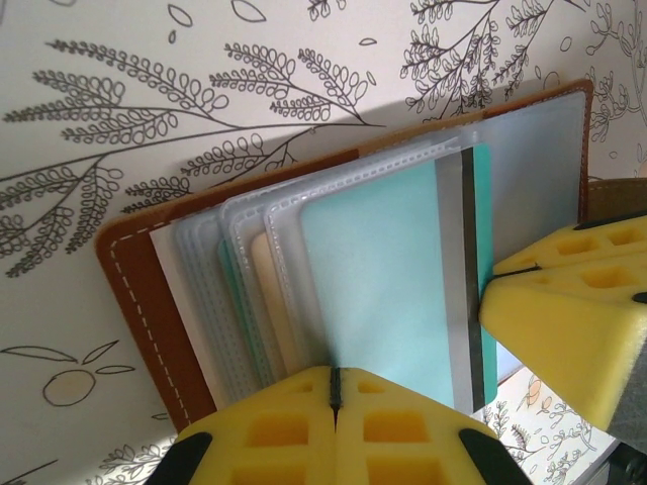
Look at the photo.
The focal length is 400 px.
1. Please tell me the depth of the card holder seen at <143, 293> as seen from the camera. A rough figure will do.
76 millimetres.
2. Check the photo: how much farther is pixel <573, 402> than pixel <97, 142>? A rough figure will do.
27 millimetres.
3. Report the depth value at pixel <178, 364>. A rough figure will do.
82 millimetres.
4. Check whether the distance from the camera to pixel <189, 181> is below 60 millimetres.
No.
